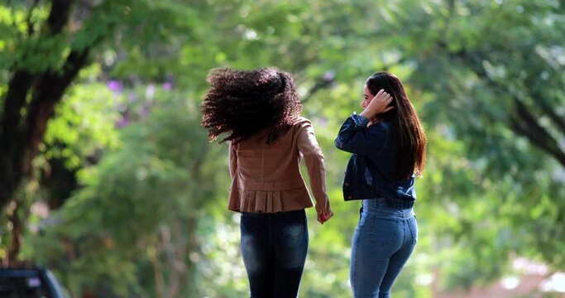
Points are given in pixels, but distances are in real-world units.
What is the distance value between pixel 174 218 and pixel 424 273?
15.4m

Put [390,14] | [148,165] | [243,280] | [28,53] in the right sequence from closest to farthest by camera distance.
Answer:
[28,53] < [390,14] < [148,165] < [243,280]

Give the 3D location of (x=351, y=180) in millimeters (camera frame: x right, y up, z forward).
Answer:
(281, -129, 8203)

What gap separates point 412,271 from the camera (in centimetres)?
4391

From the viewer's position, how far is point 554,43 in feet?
66.5

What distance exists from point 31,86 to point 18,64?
1899mm

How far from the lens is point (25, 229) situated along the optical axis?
21812 mm

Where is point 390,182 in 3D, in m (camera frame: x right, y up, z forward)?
(0.43, -0.13, 8.14)

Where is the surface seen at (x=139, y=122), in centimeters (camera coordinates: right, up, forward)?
(-227, 43, 3225)

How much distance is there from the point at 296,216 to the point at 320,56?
15.3 m

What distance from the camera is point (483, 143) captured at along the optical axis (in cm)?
2278

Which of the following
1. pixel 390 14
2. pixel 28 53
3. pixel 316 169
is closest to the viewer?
pixel 316 169

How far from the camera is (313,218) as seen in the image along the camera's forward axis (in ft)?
103

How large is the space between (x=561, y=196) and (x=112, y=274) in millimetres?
7900

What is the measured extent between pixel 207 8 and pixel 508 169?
4.15 m

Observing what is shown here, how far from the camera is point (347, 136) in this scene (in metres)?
8.01

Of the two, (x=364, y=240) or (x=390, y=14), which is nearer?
(x=364, y=240)

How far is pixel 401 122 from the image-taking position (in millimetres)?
8078

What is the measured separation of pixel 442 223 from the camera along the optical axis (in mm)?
30312

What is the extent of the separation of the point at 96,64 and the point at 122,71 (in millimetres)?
3498

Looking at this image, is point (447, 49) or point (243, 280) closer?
point (447, 49)

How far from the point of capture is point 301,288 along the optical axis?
40531mm

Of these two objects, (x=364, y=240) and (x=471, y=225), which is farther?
(x=471, y=225)
